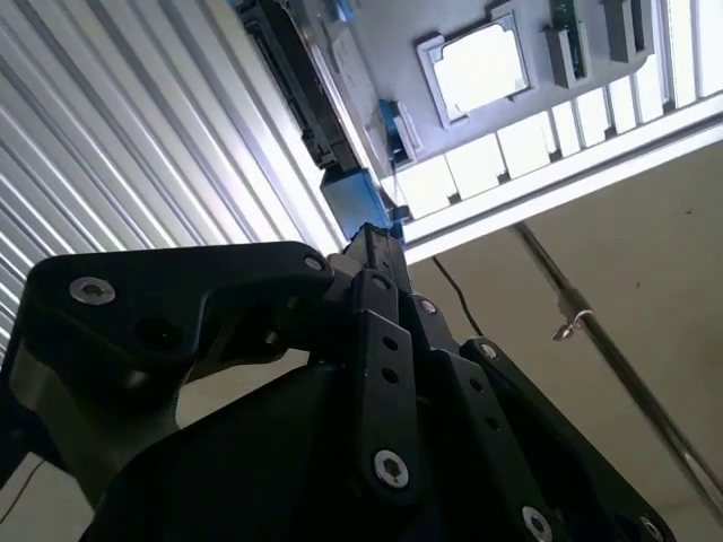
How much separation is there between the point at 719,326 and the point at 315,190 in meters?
1.509

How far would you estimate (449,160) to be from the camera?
328 mm

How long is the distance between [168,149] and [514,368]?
29.7cm

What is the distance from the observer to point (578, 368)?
4.766 feet

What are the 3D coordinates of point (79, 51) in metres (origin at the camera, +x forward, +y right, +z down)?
(0.288, -0.182, -0.141)

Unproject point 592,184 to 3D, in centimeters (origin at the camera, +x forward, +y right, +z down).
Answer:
(33.8, 17.7, -6.4)

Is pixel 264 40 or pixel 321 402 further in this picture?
pixel 264 40

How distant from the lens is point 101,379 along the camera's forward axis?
6.7cm

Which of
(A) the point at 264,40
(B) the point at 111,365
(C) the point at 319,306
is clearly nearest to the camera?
(B) the point at 111,365

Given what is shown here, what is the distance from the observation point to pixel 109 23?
0.279 m

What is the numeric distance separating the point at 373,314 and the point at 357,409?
30 mm

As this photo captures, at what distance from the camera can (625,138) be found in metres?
0.319

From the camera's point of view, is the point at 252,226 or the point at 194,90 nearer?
the point at 194,90

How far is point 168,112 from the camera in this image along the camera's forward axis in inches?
12.15

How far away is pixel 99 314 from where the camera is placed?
0.226 ft

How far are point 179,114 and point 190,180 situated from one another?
0.159ft

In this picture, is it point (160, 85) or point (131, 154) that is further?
point (131, 154)

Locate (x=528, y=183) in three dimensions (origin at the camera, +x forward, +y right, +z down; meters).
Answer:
(0.338, 0.128, -0.064)

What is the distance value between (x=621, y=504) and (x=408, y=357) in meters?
0.047

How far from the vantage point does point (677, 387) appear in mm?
1447

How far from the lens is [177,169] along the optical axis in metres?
0.332

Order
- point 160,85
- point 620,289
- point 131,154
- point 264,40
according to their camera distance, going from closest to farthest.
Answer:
point 264,40, point 160,85, point 131,154, point 620,289

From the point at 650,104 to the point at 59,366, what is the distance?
0.367 meters
